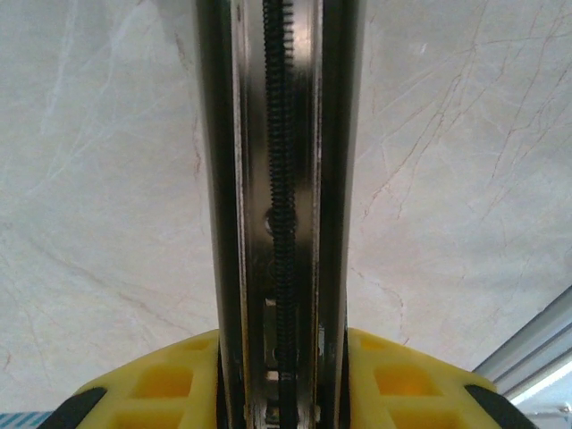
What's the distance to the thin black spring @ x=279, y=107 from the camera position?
4.8 centimetres
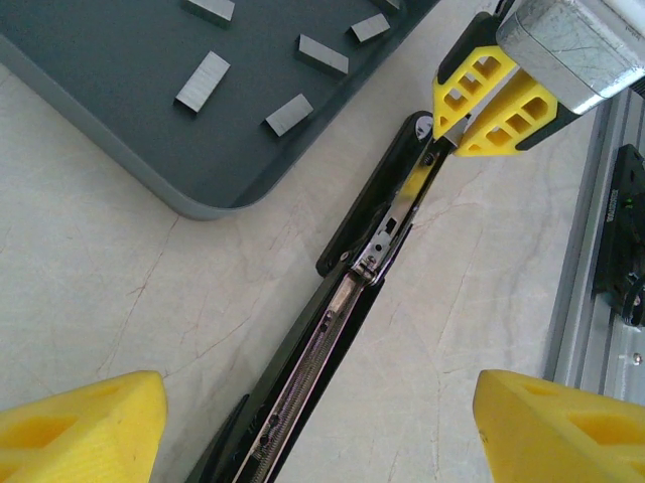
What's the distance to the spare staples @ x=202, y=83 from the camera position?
19.8 centimetres
